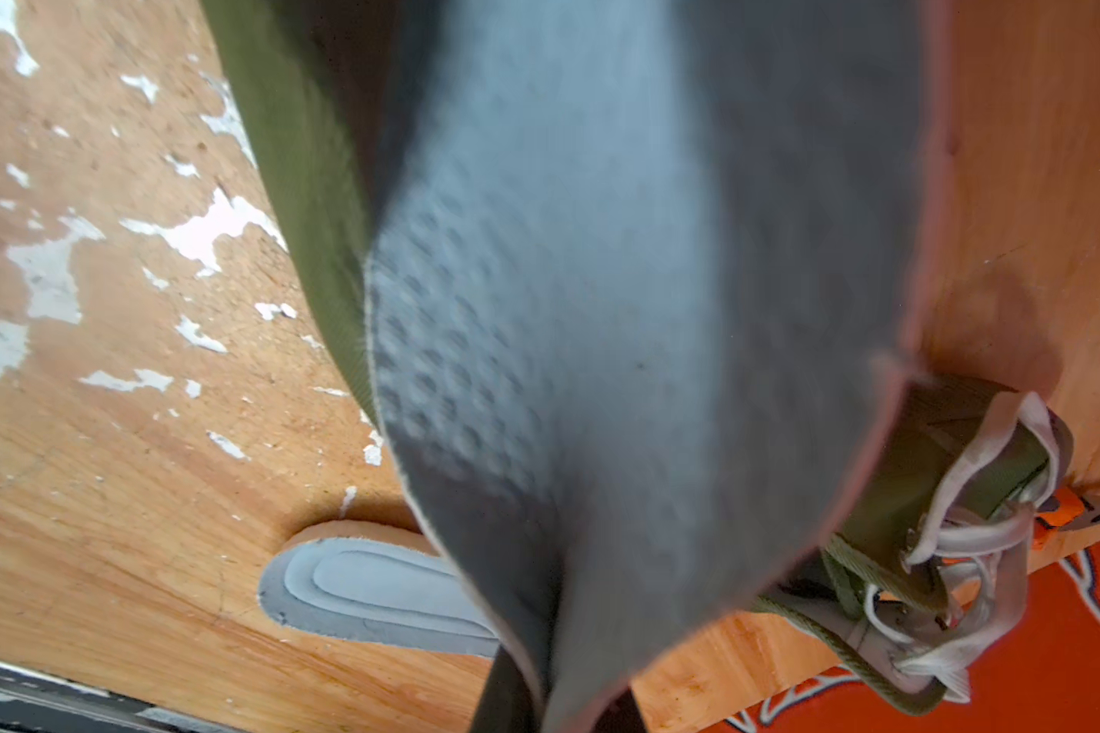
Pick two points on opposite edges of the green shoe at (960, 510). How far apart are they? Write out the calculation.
Real span ≈ 12.3 cm
Endpoints: (849, 668), (1040, 398)
Span in pixels = sqrt((1040 - 849)^2 + (668 - 398)^2) = 331 px
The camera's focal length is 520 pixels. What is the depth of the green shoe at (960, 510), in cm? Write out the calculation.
Distance = focal length * real span / span in pixels = 520 * 12.3 / 331 = 19.3 cm
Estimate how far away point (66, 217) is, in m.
0.122
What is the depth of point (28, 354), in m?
0.138
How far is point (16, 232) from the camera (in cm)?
12.2
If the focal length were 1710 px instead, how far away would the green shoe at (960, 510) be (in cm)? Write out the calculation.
Distance = focal length * real span / span in pixels = 1710 * 12.3 / 331 = 63.5 cm
